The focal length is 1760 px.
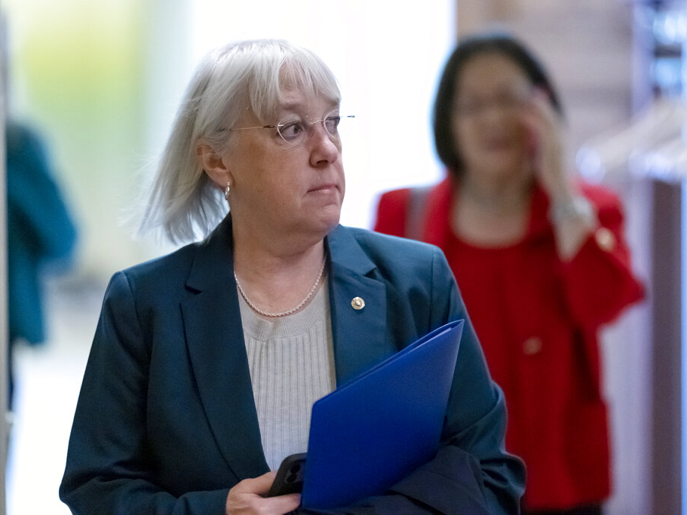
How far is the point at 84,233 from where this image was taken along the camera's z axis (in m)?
7.77

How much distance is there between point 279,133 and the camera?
8.26 ft

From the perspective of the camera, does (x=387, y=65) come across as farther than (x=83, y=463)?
Yes

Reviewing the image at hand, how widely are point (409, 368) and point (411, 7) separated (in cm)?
477

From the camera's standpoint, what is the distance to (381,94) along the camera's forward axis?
268 inches

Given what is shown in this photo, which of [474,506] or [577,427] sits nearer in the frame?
[474,506]

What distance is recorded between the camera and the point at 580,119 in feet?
23.1

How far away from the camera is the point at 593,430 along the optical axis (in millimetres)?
4709

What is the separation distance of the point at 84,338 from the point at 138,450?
5272 mm

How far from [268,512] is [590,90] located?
493 centimetres

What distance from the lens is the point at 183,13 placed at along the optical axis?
7330mm

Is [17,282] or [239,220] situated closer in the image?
[239,220]

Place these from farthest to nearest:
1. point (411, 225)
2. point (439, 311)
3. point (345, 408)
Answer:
point (411, 225) > point (439, 311) > point (345, 408)

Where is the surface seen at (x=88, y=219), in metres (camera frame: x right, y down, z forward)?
(-1.13, -0.17, 7.83)

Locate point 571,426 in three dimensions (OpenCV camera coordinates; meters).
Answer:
(0.62, 0.46, 4.76)

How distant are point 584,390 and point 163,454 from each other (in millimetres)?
2395

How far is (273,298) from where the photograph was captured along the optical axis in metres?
2.70

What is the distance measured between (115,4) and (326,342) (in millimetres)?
5222

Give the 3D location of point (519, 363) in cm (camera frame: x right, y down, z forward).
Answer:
(46, 28, 464)

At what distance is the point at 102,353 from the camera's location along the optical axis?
259cm

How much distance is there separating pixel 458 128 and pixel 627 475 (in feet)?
9.57

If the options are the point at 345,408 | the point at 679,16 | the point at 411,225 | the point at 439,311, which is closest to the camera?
the point at 345,408

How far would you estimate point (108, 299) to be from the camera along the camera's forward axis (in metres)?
2.66
